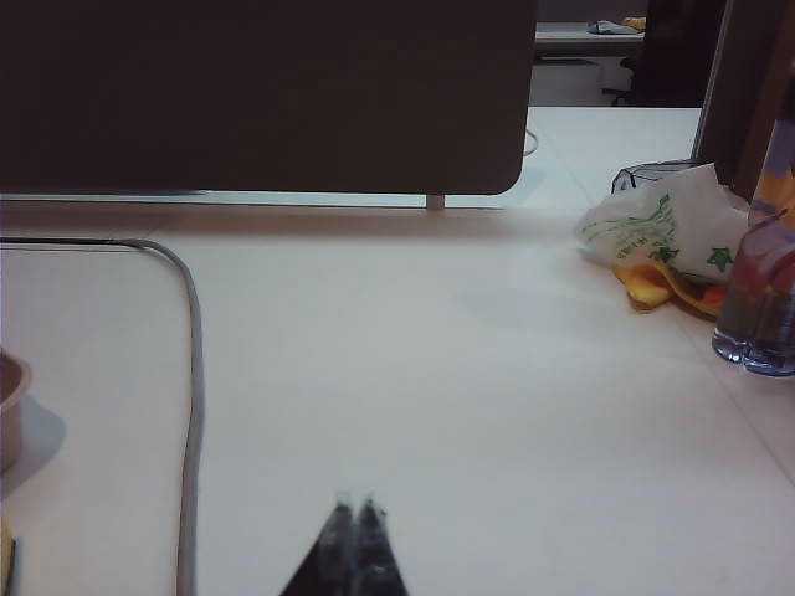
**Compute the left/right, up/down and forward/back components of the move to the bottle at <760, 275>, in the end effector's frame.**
right by 23.1 centimeters / down by 9.6 centimeters / forward by 25.8 centimeters

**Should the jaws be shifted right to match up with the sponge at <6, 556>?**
no

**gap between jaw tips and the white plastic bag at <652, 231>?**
roughly 43.9 centimeters

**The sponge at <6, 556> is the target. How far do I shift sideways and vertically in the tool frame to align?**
left by 18.1 centimeters / down by 16.2 centimeters

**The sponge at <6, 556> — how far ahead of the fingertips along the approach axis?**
roughly 9.6 centimeters

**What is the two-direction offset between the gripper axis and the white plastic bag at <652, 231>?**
right by 20.6 centimeters / down by 11.8 centimeters

